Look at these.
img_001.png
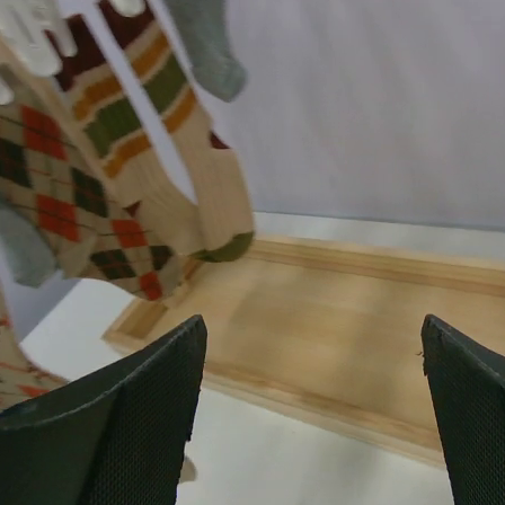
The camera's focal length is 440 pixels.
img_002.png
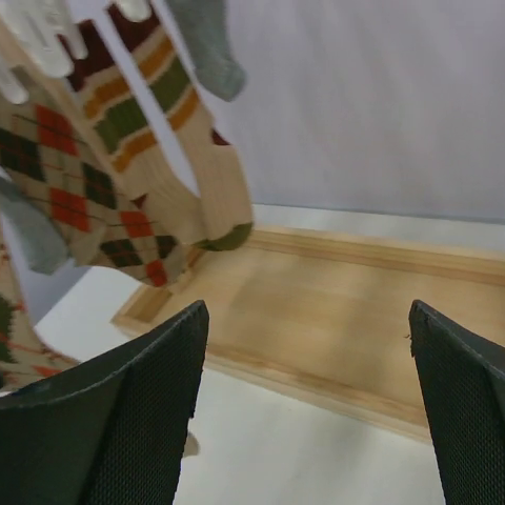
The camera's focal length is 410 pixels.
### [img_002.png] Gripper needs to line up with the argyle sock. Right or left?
left

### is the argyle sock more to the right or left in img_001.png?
left

